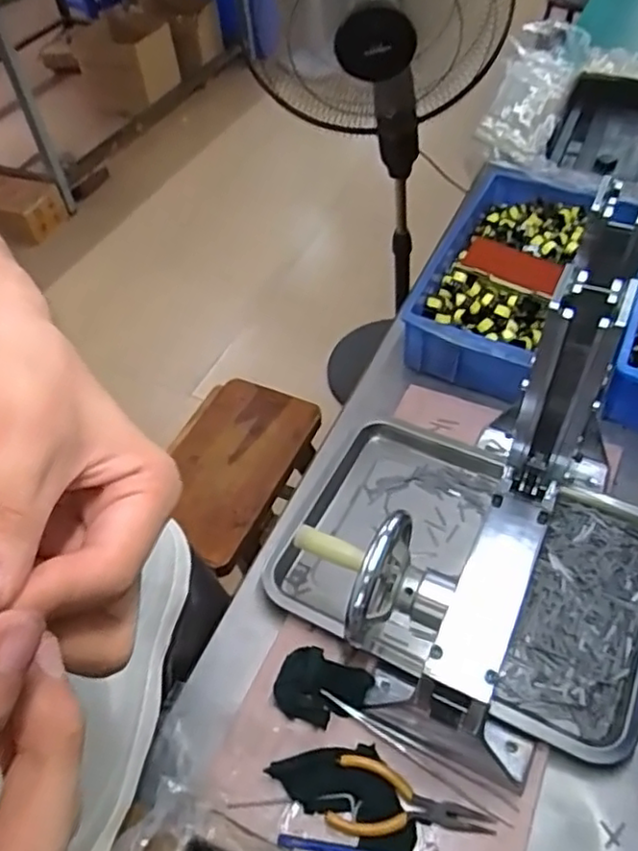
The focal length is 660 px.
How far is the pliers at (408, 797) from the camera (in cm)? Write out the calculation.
Edges: (337, 758), (495, 833)
True size parallel to the image plane ≈ 13.5 cm
Size in pixels = √((495 − 337)² + (833 − 758)²) = 175 px
Distance from the camera = focal length × true size ÷ size in pixels = 660 × 13.5 ÷ 175 = 50.9 cm
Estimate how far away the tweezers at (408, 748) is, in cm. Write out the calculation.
Edges: (324, 690), (473, 833)
True size parallel to the image plane ≈ 17.1 cm
Size in pixels = √((473 − 324)² + (833 − 690)²) = 207 px
Distance from the camera = focal length × true size ÷ size in pixels = 660 × 17.1 ÷ 207 = 54.5 cm
